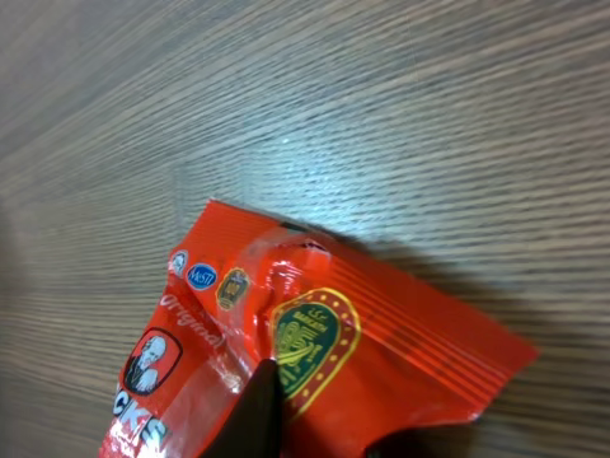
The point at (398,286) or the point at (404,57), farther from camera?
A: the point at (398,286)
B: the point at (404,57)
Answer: B
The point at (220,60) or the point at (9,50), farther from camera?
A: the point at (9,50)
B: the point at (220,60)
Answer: A
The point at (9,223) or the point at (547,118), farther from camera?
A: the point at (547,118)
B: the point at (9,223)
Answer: B
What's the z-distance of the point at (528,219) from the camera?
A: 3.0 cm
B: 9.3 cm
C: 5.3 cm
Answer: B
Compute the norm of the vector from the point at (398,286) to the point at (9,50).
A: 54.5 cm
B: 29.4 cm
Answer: B
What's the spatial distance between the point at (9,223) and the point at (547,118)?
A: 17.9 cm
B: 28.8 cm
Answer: B
